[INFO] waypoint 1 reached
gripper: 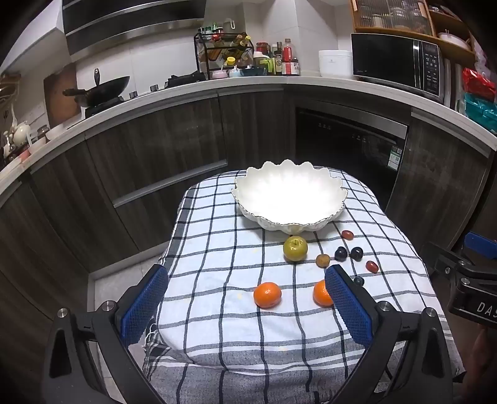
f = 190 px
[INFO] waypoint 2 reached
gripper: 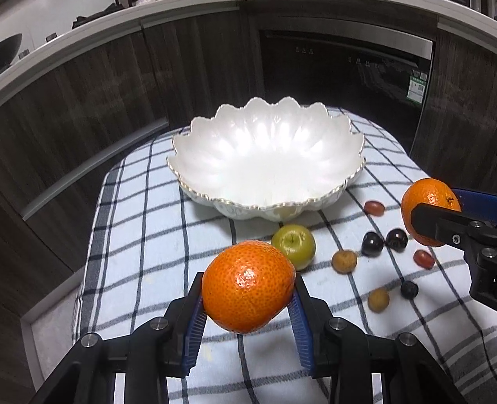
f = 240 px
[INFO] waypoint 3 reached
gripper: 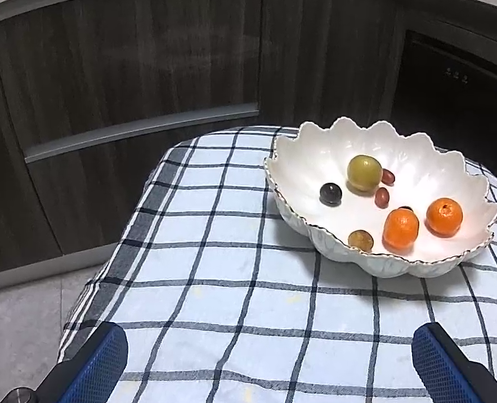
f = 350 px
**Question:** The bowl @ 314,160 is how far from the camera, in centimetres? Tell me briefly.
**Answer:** Around 46.2 centimetres.

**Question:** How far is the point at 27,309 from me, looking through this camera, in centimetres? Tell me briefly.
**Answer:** Somewhere near 83.3 centimetres.

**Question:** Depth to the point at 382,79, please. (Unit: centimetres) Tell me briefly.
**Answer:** Close to 90.4 centimetres.

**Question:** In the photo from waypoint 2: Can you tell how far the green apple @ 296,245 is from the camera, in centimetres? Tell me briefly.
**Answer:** Its depth is about 23.0 centimetres.

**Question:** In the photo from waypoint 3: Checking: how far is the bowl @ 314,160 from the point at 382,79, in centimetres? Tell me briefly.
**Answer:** Around 61.0 centimetres.

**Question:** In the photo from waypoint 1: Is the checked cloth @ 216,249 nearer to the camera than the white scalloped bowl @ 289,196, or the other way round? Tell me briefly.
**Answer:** The checked cloth is closer.

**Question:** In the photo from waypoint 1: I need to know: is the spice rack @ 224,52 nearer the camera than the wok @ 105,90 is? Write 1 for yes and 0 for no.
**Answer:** 0

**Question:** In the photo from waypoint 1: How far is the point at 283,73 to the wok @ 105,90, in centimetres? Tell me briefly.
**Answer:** Estimated: 92.9 centimetres.

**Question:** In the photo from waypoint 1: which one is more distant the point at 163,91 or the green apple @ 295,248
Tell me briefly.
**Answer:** Looks like the point at 163,91.

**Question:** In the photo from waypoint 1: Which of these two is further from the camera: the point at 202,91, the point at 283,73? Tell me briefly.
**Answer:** the point at 283,73

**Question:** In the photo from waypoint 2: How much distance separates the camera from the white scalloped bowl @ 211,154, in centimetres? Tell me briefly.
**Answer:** Looks like 39.8 centimetres.

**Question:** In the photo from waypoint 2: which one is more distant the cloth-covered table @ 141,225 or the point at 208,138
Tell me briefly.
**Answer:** The point at 208,138 lies farther out.

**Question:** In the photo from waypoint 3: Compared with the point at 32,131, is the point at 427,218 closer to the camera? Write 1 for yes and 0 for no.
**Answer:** 1

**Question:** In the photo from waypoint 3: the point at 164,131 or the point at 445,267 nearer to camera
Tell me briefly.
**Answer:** The point at 445,267 is closest.

